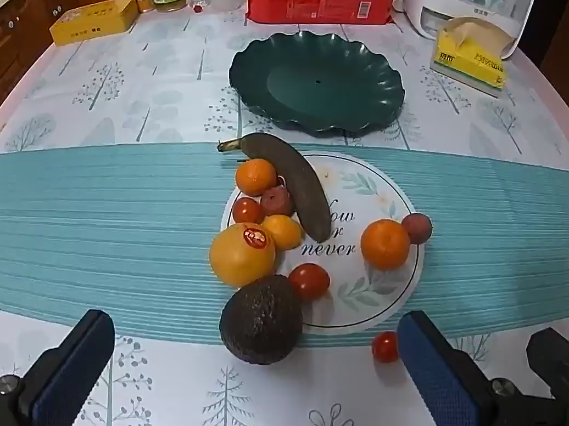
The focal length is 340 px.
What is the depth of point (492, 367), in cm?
23.5
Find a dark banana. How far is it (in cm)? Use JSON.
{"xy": [292, 181], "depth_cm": 31.9}
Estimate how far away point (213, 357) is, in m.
0.260
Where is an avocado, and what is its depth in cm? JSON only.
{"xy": [261, 319], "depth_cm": 22.4}
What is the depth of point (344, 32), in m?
0.540
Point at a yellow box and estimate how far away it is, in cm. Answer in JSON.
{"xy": [94, 19], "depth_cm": 54.2}
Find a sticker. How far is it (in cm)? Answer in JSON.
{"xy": [255, 238], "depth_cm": 26.3}
